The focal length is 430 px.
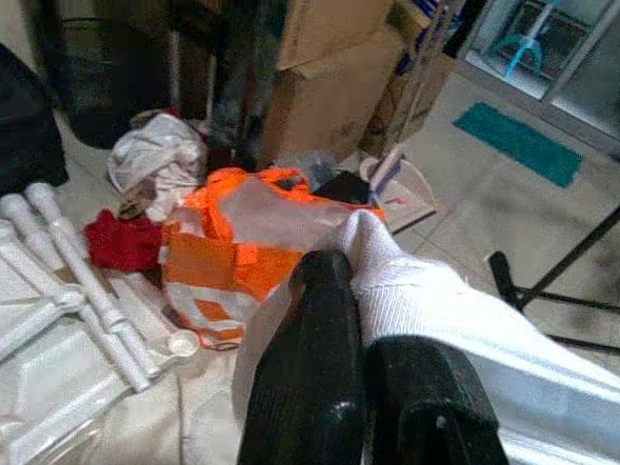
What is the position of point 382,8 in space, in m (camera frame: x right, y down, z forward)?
(0.182, -0.563, 1.078)

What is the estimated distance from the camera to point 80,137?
118.1cm

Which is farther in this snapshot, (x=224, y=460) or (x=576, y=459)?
(x=224, y=460)

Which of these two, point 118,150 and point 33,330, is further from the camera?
point 118,150

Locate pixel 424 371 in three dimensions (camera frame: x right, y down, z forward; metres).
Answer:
(0.016, 0.020, 0.060)

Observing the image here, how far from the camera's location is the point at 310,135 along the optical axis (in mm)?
1067

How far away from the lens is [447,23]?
101.7cm

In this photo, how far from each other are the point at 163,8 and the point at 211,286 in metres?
0.686

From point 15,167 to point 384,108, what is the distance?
38.32 inches

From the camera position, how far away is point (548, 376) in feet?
0.268

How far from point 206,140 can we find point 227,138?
8.9 centimetres

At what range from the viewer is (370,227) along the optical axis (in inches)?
4.44

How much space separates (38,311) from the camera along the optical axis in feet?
2.549

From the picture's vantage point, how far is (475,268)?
1.226 m

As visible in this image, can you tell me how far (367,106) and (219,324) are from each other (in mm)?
757

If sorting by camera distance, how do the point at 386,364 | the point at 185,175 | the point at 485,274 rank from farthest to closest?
the point at 485,274, the point at 185,175, the point at 386,364

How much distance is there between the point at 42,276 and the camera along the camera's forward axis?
822 millimetres
